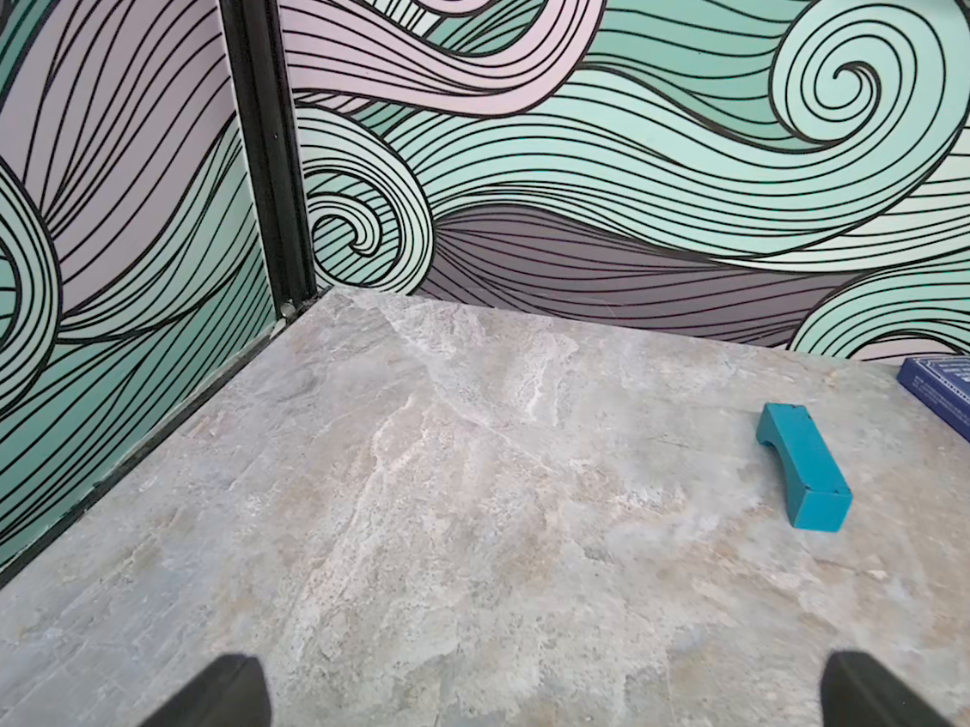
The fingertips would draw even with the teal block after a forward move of 0.19 meters.
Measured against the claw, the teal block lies right.
